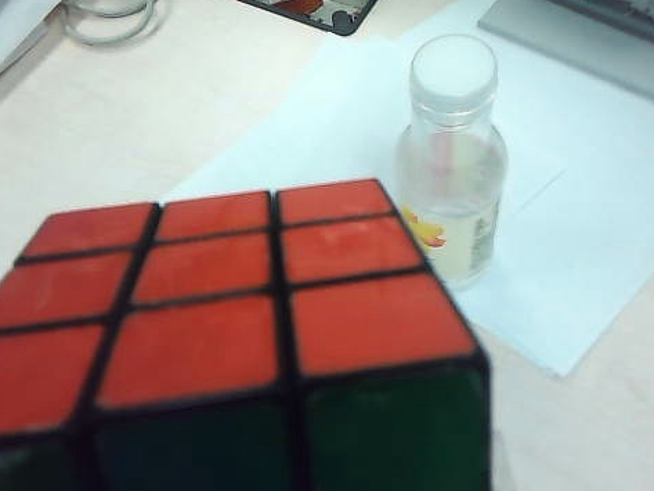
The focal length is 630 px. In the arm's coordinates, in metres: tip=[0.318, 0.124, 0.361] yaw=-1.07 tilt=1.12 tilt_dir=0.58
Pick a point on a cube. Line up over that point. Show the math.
Cube: pixel (217, 310)
Where the gripper would land: (252, 455)
Gap right in the picture ≈ 0.003 m
Gap up in the picture ≈ 0.011 m
Picture right, in the arm's axes = (cos(yaw), sin(yaw)) = (cos(-1.07), sin(-1.07)) = (0.480, -0.877)
Picture up, in the arm's axes = (-sin(yaw), cos(yaw)) = (0.877, 0.480)
Move = gap right × picture right + gap up × picture up = 0.003 × (0.480, -0.877) + 0.011 × (0.877, 0.480) = (0.011, 0.003) m
Goal = tip + move = (0.318, 0.124) + (0.011, 0.003) = (0.329, 0.127) m
Length of the move = √(0.011² + 0.003²) = 0.011 m
Lined up to begin with (within 0.02 m)? 0.011 < 0.02, so yes
